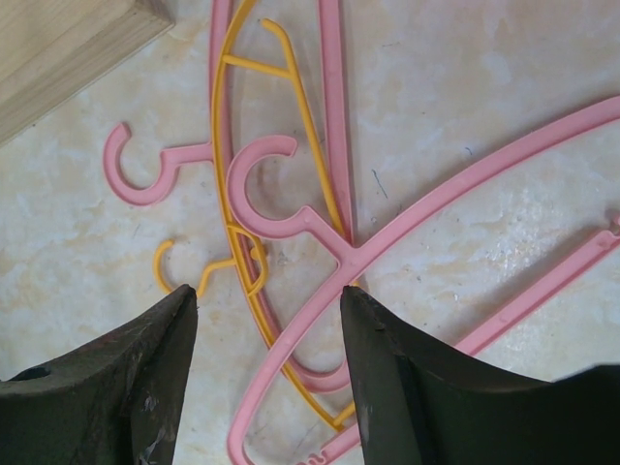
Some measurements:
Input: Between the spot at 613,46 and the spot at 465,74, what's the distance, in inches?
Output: 3.4 in
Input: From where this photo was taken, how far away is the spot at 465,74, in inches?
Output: 11.7 in
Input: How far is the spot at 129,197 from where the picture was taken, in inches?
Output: 14.8 in
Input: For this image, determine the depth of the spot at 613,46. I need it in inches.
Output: 10.8 in
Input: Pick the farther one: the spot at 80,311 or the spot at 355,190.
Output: the spot at 80,311
